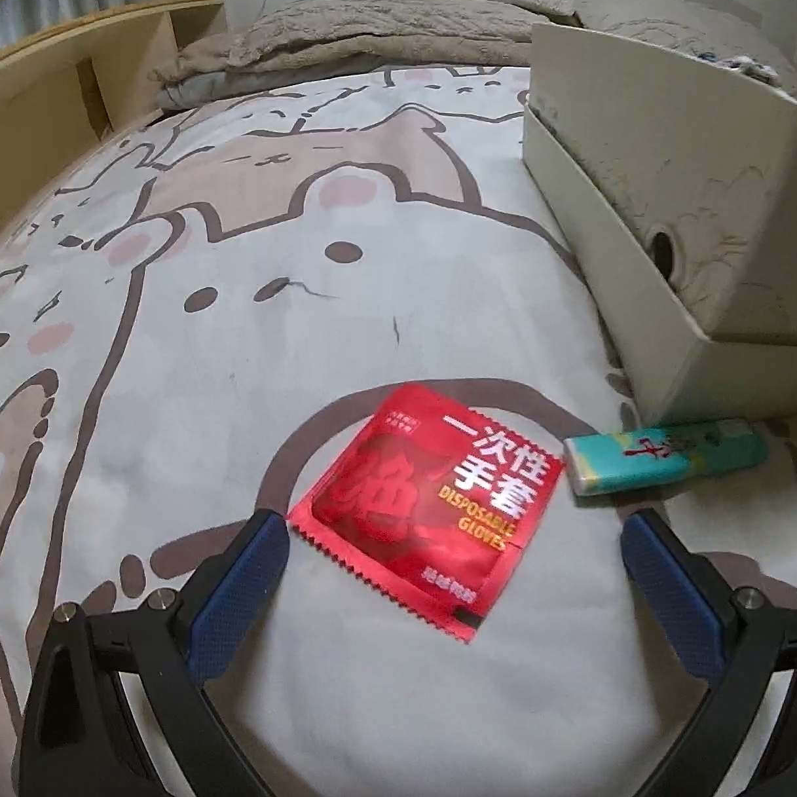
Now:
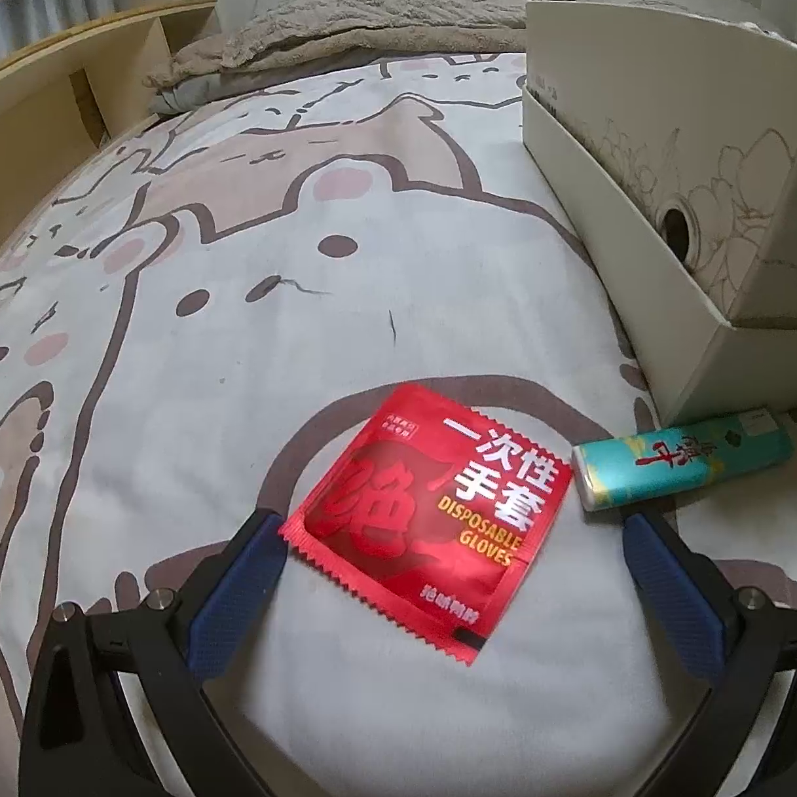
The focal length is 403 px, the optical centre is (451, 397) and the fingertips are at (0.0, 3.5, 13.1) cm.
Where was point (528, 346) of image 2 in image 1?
[522, 351]
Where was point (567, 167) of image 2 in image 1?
[564, 186]
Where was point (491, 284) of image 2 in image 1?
[488, 293]
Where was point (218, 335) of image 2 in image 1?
[226, 332]
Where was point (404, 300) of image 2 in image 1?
[406, 306]
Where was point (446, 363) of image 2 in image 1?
[445, 366]
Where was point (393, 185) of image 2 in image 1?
[397, 196]
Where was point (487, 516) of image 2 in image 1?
[484, 504]
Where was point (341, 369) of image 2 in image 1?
[345, 368]
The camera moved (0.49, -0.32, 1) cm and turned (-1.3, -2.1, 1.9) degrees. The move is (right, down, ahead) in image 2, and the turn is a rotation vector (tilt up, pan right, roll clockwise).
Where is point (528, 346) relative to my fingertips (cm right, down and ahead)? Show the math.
Match in image 1: (522, 351)
Lens distortion: small
Without the rotation = (522, 351) rotated by (1.3, 2.1, -1.9) degrees = (536, 339)
Shift in x = 536 - 528 = 8 px, too small to triangulate
Estimated depth ≈ 14.0 cm
Right of the camera = (x - centre x) × depth / focal length = (528 - 451) × 14.0 / 403 = 2.7 cm
Down from the camera = (y - centre y) × depth / focal length = (346 - 397) × 14.0 / 403 = -1.8 cm
From the fingertips = (right, down, depth) - fingertips = (2.7, -1.8, 14.0) - (0.0, 3.5, 13.1) = (2.7, -5.3, 0.9) cm
Between the fingers? no
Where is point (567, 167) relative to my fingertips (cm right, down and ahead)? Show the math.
Match in image 1: (564, 186)
Lens distortion: too large to triangulate
Estimated depth ≈ 17.8 cm
Right of the camera ≈ 6.0 cm
Down from the camera ≈ -12.0 cm
From the fingertips = (right, down, depth) - fingertips = (6.0, -12.0, 17.8) - (0.0, 3.5, 13.1) = (6.0, -15.5, 4.7) cm
Between the fingers? no
